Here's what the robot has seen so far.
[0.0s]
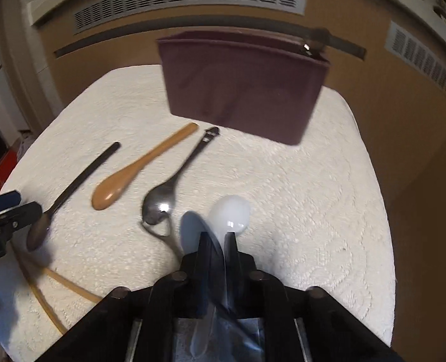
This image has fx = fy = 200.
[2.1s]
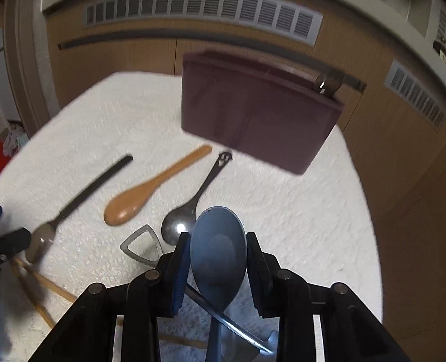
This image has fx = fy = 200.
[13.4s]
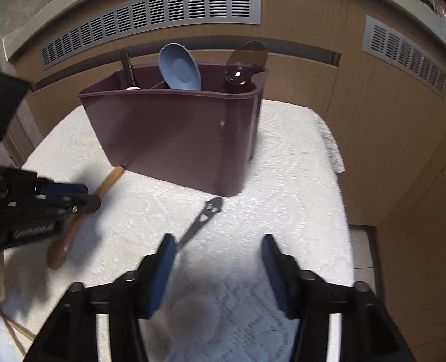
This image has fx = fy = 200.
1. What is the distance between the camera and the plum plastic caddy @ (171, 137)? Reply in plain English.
The plum plastic caddy @ (171, 137) appears at a camera distance of 15.3 cm.
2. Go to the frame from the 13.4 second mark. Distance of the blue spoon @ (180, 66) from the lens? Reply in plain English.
The blue spoon @ (180, 66) appears at a camera distance of 16.3 cm.
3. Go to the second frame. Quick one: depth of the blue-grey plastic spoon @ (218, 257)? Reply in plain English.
Looking through the camera, the blue-grey plastic spoon @ (218, 257) is about 10.3 cm away.
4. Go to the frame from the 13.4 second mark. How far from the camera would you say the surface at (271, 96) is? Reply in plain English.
The surface at (271, 96) sits 34.8 cm from the camera.
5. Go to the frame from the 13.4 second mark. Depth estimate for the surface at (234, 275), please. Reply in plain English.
The surface at (234, 275) appears at a camera distance of 13.9 cm.
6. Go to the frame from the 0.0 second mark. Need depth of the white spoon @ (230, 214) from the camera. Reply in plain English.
The depth at the white spoon @ (230, 214) is 15.4 cm.
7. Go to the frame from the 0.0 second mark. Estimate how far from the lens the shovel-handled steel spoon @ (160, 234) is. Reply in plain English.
Along the camera's viewing axis, the shovel-handled steel spoon @ (160, 234) is 14.6 cm out.
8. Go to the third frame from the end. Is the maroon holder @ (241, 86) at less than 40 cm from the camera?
Yep
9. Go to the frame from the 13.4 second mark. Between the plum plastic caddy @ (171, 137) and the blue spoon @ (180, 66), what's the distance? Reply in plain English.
Measured point to point, the plum plastic caddy @ (171, 137) and the blue spoon @ (180, 66) are 7.7 cm apart.
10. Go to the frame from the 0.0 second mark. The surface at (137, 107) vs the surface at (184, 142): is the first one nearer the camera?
Nope
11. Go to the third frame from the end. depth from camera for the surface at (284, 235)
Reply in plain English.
The distance from the camera to the surface at (284, 235) is 14.8 cm.
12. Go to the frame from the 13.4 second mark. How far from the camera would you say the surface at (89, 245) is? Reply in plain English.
Measured from the camera, the surface at (89, 245) is 14.9 cm away.
